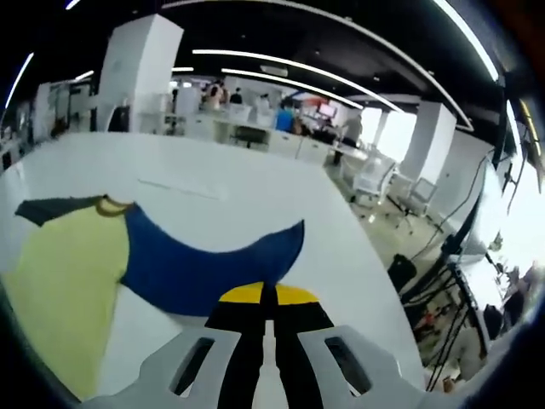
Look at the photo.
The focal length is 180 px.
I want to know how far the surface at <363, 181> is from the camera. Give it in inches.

74.7 inches.

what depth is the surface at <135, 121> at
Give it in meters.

2.045 meters.

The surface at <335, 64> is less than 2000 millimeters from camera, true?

No.

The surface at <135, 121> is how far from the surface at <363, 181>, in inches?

132.8 inches.

